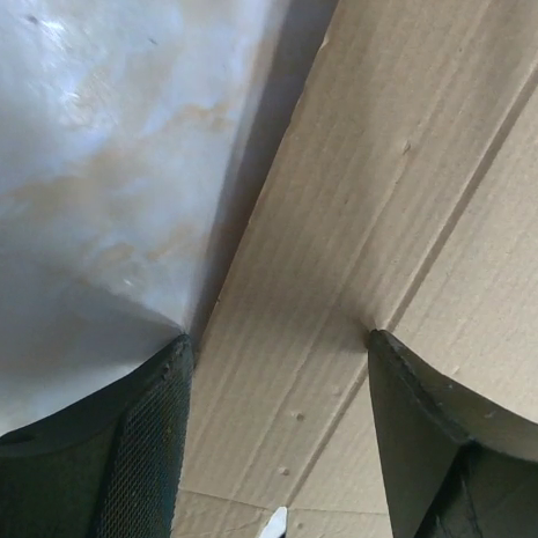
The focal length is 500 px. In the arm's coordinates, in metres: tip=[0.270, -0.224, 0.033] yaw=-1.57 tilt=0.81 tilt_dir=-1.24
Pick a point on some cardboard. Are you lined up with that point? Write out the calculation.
Cardboard: pixel (515, 150)
Going straight down, the gripper lands at: (280, 340)
Error right in the image ≈ 0.060 m
Error up in the image ≈ 0.051 m
Image right, in the arm's axes = (cos(yaw), sin(yaw)) = (cos(-1.57), sin(-1.57)) = (0.001, -1.000)
Image up, in the arm's axes = (-sin(yaw), cos(yaw)) = (1.000, 0.001)
Move = error right × image right + error up × image up = 0.060 × (0.001, -1.000) + 0.051 × (1.000, 0.001) = (0.051, -0.060) m
Target = tip + move = (0.270, -0.224) + (0.051, -0.060) = (0.321, -0.284) m
Distance to move = √(0.051² + (-0.060)²) = 0.079 m
Lined up (within 0.02 m)? 0.079 ≥ 0.02, so no
